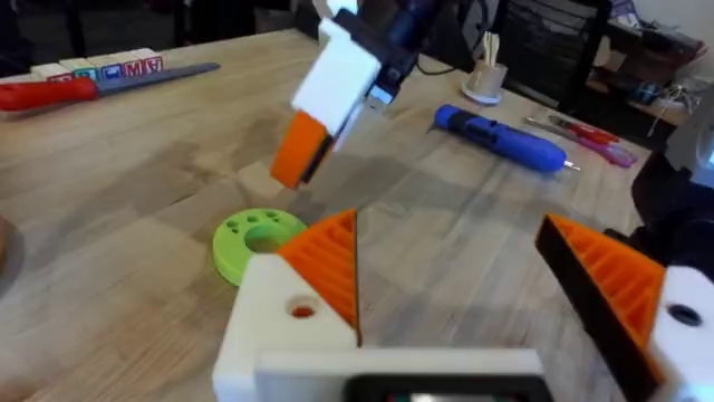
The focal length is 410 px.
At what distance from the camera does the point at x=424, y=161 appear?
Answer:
573 millimeters
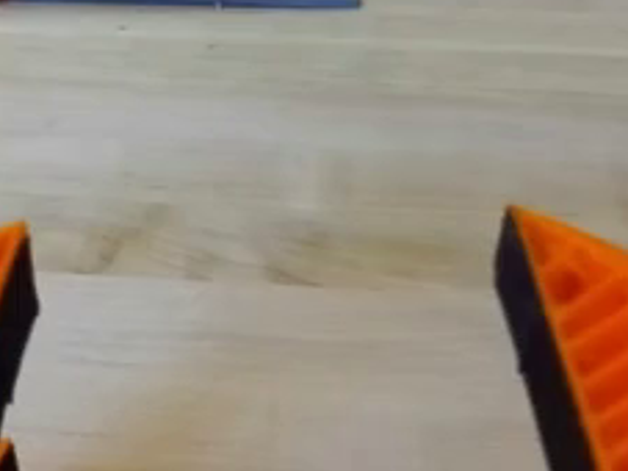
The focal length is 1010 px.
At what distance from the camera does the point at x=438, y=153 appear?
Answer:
475 millimeters
